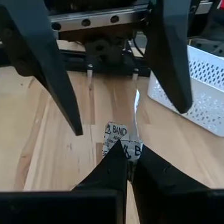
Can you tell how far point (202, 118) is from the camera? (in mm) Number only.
362
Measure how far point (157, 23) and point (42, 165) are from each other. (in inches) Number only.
9
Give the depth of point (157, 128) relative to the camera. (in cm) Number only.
36
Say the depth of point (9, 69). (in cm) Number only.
44
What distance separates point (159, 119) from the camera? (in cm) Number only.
38
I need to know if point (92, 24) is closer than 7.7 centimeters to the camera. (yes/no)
No
